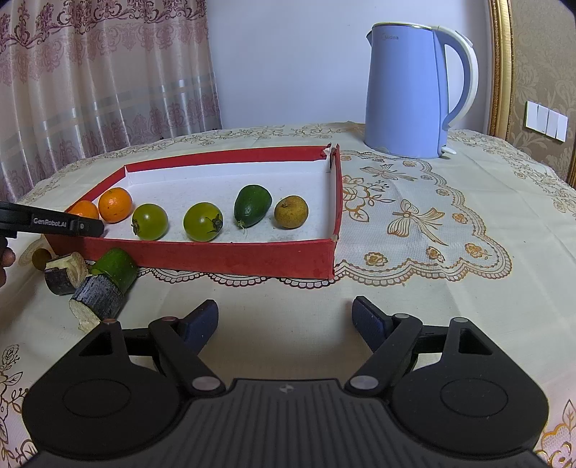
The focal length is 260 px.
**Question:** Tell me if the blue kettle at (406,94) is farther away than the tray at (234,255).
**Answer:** Yes.

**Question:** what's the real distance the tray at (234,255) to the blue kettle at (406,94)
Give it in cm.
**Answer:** 36.1

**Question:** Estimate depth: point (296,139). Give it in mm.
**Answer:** 488

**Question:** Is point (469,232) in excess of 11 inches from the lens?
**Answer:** No.

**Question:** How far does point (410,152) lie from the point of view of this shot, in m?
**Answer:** 0.383

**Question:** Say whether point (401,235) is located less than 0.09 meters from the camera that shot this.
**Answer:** No.

